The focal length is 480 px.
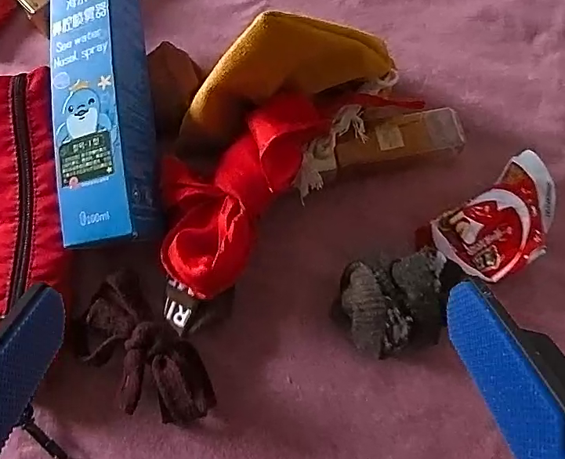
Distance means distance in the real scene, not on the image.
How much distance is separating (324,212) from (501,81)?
0.174 meters

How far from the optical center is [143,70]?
270 mm

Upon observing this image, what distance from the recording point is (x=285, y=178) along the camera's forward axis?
0.248 meters

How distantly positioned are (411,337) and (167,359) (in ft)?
0.408

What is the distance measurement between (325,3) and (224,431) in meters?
0.304

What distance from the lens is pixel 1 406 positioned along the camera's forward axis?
3.11 inches

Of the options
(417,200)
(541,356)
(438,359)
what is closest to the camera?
(541,356)

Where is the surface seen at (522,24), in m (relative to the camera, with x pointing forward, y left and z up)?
(0.339, -0.204, 0.162)

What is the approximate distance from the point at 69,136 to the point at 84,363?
5.06 inches

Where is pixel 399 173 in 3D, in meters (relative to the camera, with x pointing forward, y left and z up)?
(0.303, -0.075, 0.035)

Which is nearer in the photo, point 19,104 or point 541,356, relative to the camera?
point 541,356

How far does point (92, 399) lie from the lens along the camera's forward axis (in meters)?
0.255

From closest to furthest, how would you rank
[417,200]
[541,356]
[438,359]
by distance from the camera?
[541,356] → [438,359] → [417,200]

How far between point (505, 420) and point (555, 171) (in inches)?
10.89

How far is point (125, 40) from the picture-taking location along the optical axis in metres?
0.254

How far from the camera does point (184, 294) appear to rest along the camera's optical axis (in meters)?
0.252

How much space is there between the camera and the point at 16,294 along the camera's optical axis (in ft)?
0.784

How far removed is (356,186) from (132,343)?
163 millimetres

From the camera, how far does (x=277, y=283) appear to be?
0.919ft

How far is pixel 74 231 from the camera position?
237 millimetres

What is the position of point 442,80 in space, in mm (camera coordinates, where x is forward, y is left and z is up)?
(322, -117, 104)

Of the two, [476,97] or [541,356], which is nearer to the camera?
[541,356]

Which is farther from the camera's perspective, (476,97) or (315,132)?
(476,97)
